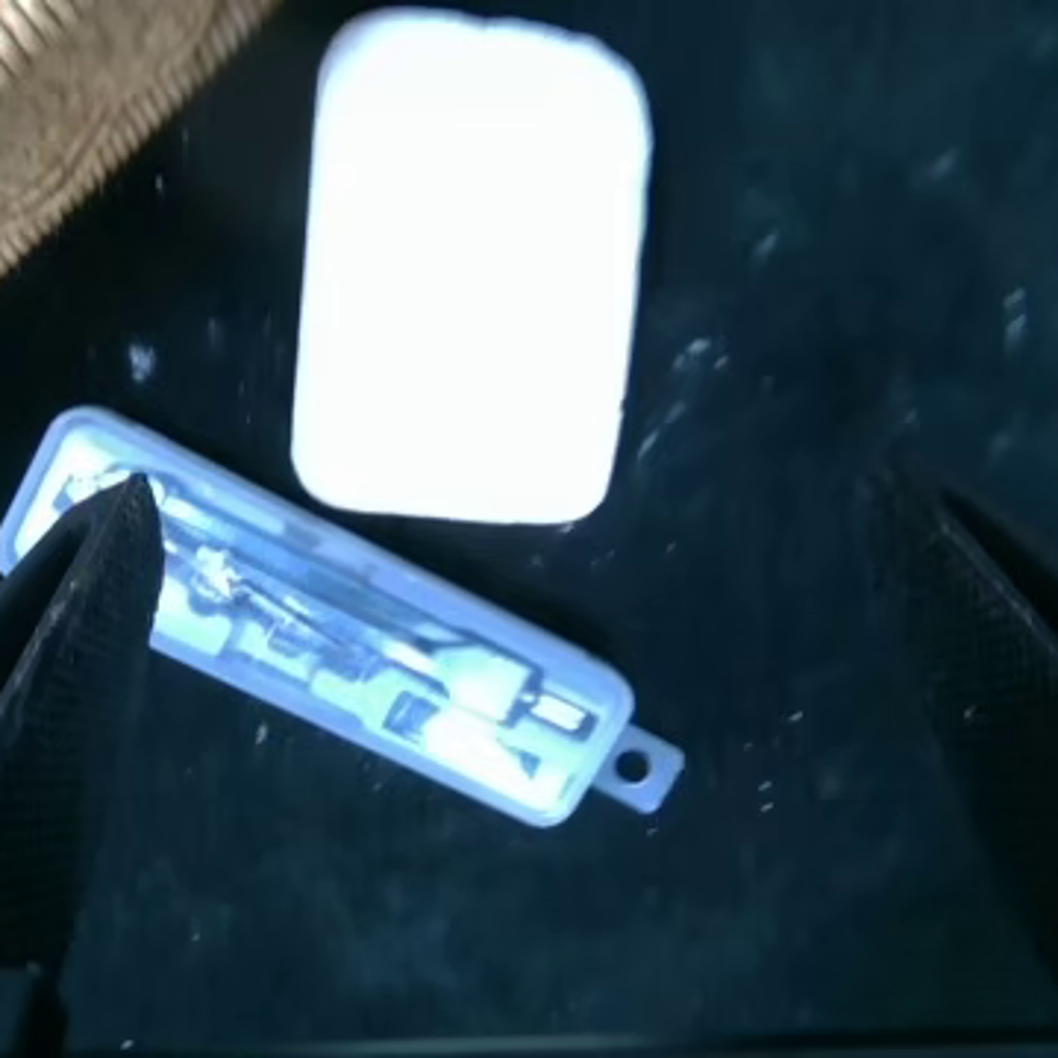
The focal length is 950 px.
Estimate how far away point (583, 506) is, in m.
0.178
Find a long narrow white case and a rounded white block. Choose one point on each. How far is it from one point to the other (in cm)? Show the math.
Long narrow white case: at (365, 662), depth ≈ 18.7 cm
Rounded white block: at (474, 271), depth ≈ 16.7 cm
Offset across the image ≈ 7.4 cm
Depth offset = 18.7 − 16.7 = 2.0 cm
Total distance = √(offset across the image² + depth offset²) = √(7.4² + 2.0²) = 7.7 cm
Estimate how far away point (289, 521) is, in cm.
18.1
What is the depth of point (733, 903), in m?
0.218
